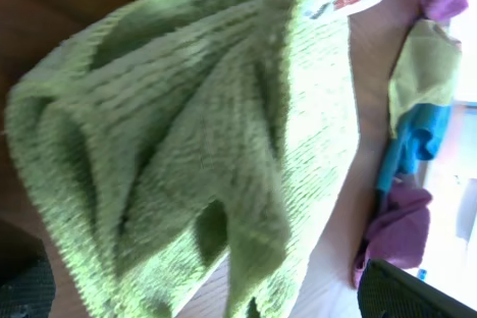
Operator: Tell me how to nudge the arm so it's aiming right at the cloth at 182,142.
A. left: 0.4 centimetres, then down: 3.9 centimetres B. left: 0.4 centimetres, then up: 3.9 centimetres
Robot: B
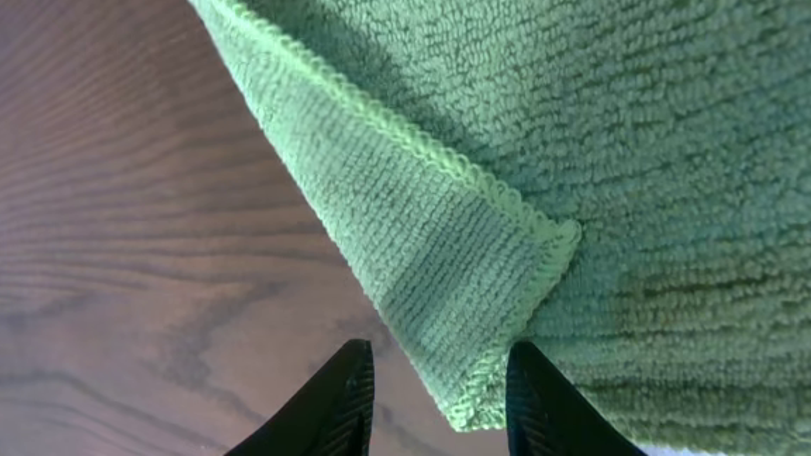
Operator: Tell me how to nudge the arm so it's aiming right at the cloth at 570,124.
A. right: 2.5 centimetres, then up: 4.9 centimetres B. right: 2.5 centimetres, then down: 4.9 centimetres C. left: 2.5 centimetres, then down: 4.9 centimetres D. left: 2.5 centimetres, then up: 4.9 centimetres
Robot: A
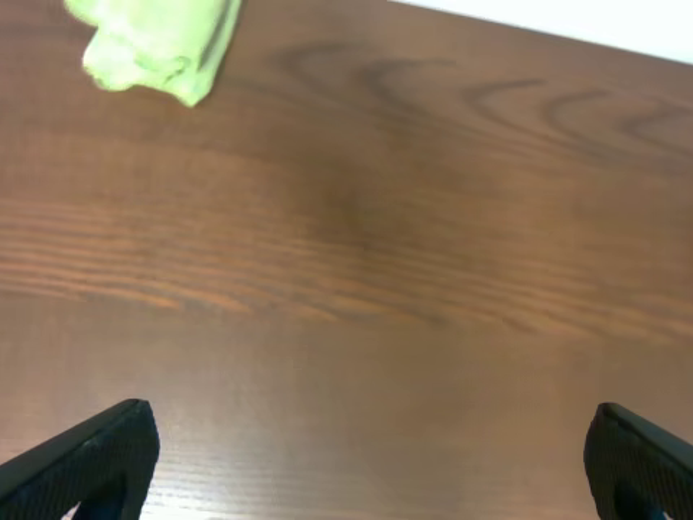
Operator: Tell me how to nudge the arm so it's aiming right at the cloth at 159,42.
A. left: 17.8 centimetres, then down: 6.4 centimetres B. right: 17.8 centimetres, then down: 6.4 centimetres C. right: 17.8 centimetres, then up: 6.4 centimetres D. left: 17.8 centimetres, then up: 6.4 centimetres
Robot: D
